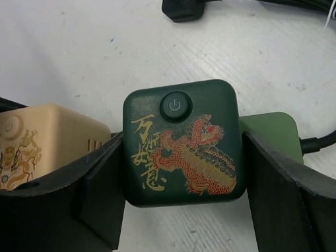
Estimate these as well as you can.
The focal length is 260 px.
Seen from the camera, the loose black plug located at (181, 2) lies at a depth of 22.2 centimeters.
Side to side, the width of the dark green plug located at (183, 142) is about 5.4 centimeters.
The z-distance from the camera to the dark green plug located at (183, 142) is 11.5 centimeters.
